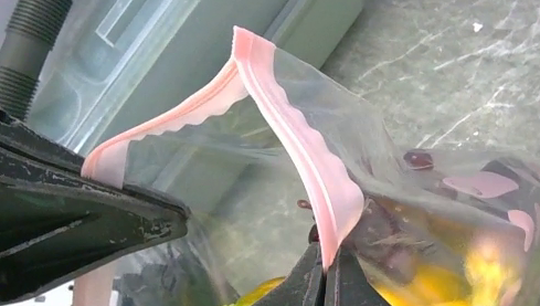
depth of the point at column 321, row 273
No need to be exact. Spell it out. eleven centimetres
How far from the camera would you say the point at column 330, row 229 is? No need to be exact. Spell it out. twelve centimetres
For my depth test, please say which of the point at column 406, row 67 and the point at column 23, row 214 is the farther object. the point at column 406, row 67
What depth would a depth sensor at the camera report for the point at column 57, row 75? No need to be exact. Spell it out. fifty-eight centimetres
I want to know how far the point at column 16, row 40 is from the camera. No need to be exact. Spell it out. fifty-seven centimetres
